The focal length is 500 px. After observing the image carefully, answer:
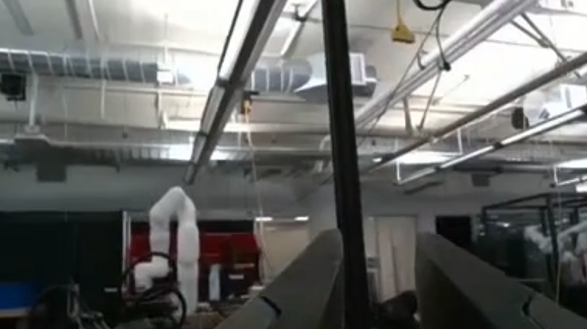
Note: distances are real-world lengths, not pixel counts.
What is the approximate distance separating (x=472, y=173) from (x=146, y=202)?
3.253 meters

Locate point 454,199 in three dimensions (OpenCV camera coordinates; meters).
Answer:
(1.642, 0.356, 5.013)

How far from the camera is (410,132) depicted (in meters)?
4.863

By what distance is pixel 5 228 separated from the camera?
4.377 metres

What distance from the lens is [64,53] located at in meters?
3.392

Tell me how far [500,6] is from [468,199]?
2.715m

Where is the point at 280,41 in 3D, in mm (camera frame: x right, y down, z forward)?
(-90, -904, 3719)

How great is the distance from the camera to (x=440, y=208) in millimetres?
4959

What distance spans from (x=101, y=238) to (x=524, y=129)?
154.25 inches

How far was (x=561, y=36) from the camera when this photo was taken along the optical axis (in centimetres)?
350.6

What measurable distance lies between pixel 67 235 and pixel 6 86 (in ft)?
4.404

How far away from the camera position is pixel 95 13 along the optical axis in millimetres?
3354

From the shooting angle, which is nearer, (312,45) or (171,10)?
(171,10)

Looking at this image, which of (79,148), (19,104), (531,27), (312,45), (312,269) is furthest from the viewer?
(79,148)

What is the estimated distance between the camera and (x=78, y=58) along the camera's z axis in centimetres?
342.2

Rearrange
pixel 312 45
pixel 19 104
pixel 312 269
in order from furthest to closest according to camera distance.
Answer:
pixel 19 104 > pixel 312 45 > pixel 312 269

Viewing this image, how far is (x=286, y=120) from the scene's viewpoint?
4.950m

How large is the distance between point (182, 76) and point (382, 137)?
2140 millimetres

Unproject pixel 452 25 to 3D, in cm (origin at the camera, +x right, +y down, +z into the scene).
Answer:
(105.0, -91.6, 324.4)

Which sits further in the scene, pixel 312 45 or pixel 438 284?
pixel 312 45

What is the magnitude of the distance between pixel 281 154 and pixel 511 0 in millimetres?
2824

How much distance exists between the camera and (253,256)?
12.015 feet
